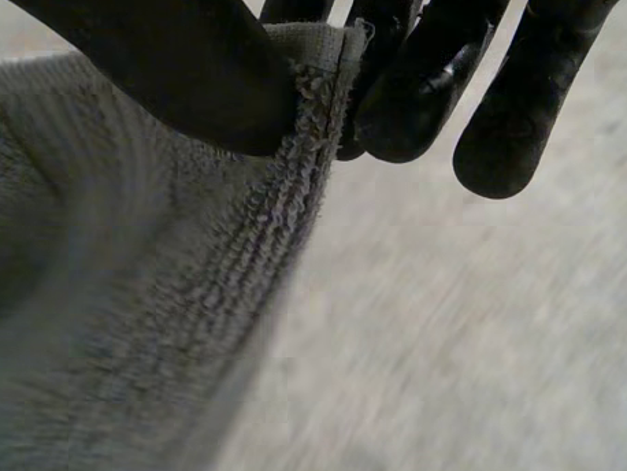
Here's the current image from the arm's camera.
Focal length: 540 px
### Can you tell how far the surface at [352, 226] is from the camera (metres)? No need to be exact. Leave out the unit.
0.60

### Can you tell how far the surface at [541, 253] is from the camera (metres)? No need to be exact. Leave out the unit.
0.60

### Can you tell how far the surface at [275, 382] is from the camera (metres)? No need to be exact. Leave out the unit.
0.52

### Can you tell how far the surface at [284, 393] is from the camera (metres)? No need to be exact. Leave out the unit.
0.52

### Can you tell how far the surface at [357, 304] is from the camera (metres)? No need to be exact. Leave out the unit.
0.56

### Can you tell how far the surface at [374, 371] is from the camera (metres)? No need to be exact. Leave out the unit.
0.53

